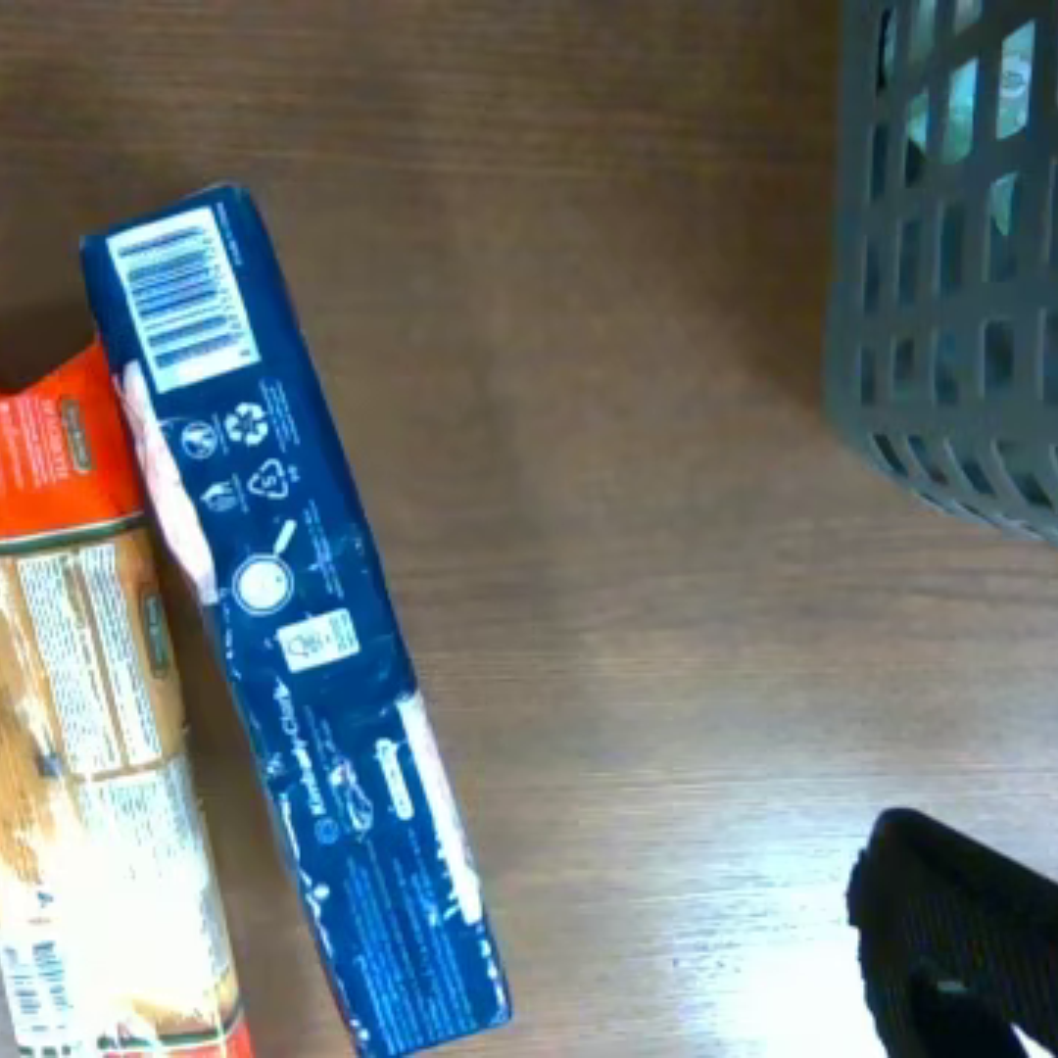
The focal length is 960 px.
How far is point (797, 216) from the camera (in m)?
0.358
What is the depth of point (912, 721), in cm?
38.1
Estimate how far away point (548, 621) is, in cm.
36.4
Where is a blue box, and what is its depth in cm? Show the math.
Pixel: (210, 365)
Endpoints: (224, 652), (385, 596)
Span in pixels = √((385 - 224)² + (652 - 596)²) = 170 px
Actual span ≈ 5.0 cm
Distance from the camera = focal length · actual span / span in pixels = 960 · 5.0 / 170 = 28.2 cm
